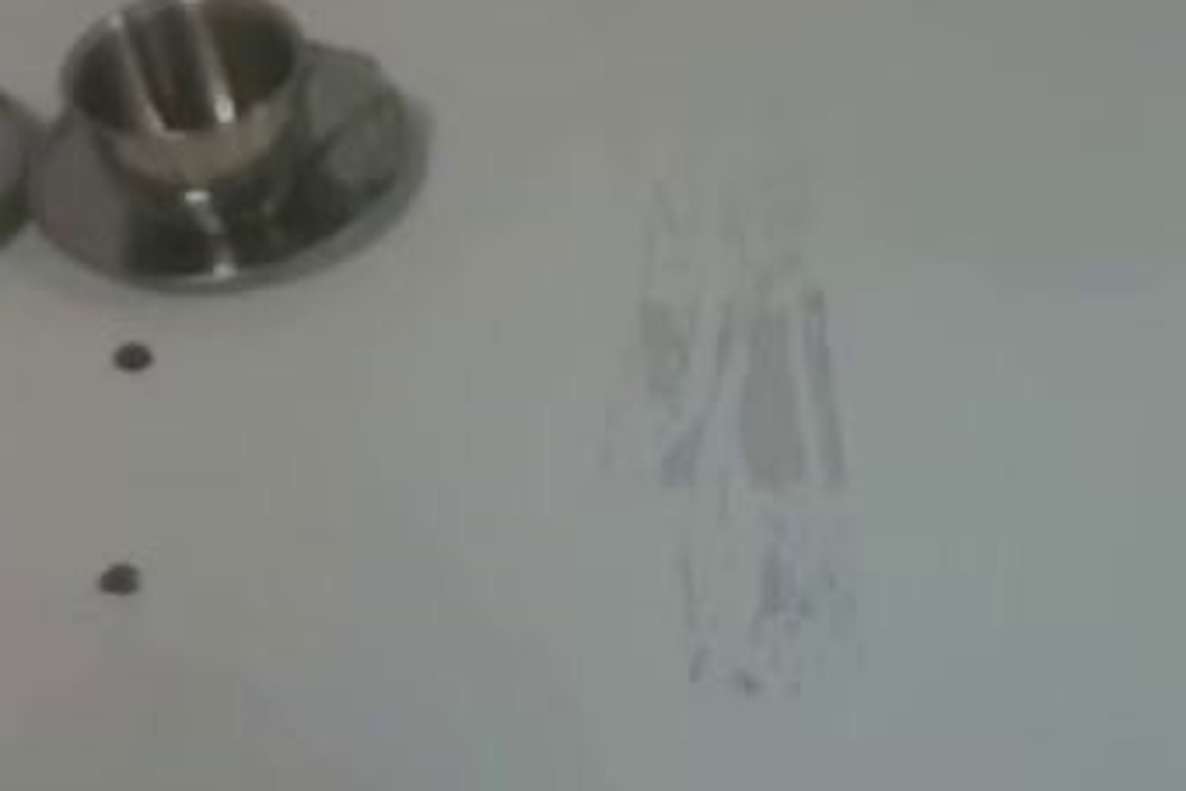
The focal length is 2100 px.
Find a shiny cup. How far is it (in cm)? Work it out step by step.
Pixel: (187, 89)
Opposite edges: (68, 105), (302, 105)
Span in the image = 302 − 68 = 234 px
Physical span ≈ 5.5 cm
Depth = focal length × physical span ÷ span in the image = 2100 × 5.5 ÷ 234 = 49.4 cm
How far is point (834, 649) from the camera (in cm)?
44.4
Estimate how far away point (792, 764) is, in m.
0.424
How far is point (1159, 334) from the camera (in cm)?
50.6
